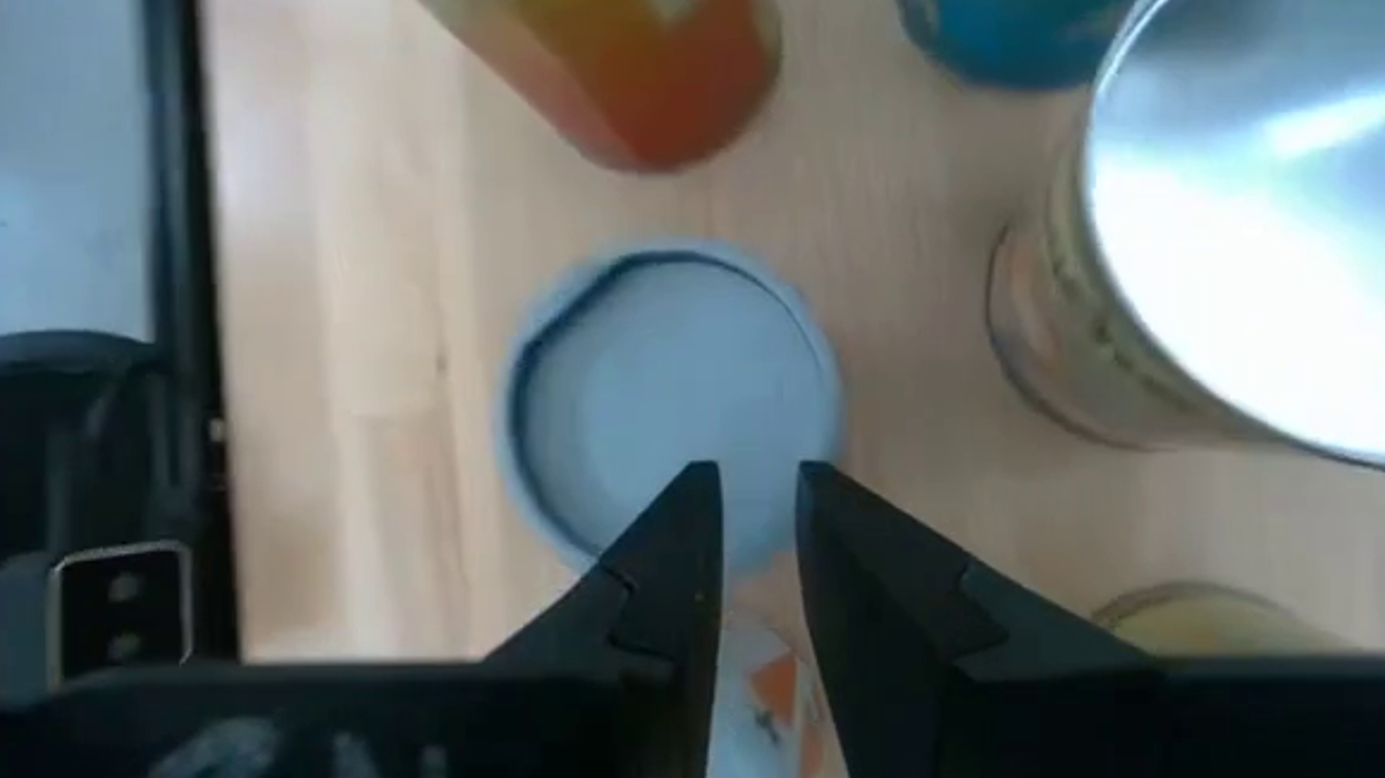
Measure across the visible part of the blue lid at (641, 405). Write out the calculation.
Physical size ≈ 6.2 cm
Opposite edges: (505, 401), (842, 411)
Size in the image = √((842 − 505)² + (411 − 401)²) = 337 px
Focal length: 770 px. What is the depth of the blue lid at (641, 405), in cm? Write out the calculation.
Distance = focal length × physical size ÷ size in the image = 770 × 6.2 ÷ 337 = 14.2 cm
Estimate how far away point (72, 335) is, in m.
0.30
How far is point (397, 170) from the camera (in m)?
0.28
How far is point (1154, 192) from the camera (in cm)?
8.5
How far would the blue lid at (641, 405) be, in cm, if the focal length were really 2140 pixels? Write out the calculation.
Distance = focal length × physical size ÷ size in the image = 2140 × 6.2 ÷ 337 = 39.4 cm
